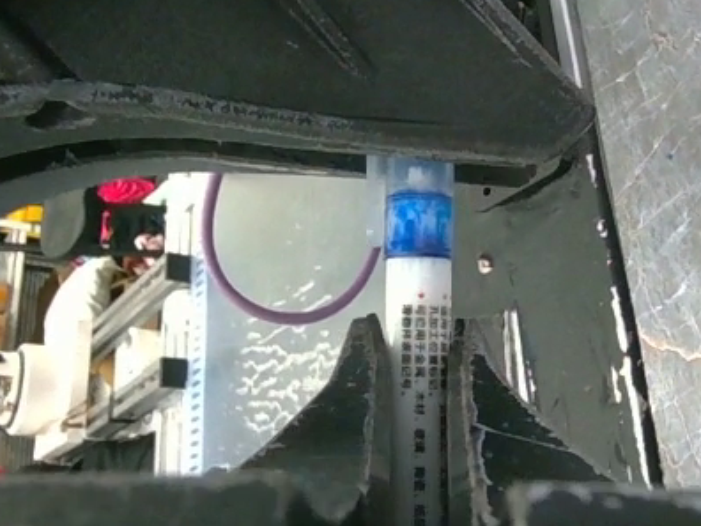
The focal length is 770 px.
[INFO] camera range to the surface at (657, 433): 30.9 cm
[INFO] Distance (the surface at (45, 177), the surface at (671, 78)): 28.3 cm
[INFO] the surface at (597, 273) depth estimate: 34.8 cm
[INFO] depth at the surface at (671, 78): 32.9 cm
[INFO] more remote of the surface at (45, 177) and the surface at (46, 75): the surface at (45, 177)
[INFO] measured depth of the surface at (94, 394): 93.2 cm
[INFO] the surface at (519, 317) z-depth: 38.4 cm
